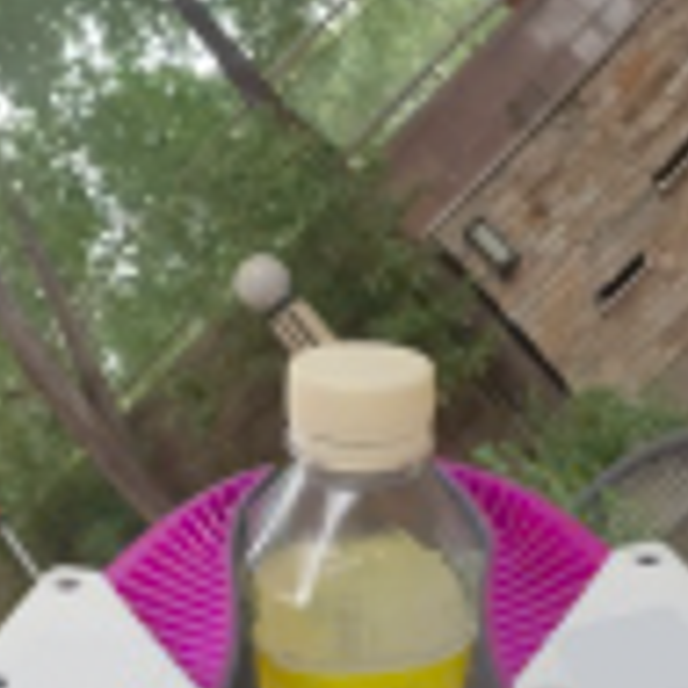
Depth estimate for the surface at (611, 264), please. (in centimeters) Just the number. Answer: 317
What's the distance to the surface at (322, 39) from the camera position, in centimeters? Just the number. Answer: 322
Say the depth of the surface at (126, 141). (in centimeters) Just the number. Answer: 307
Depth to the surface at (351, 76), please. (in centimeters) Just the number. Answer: 340
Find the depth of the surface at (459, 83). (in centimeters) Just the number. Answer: 338
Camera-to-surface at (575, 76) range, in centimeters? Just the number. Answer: 315
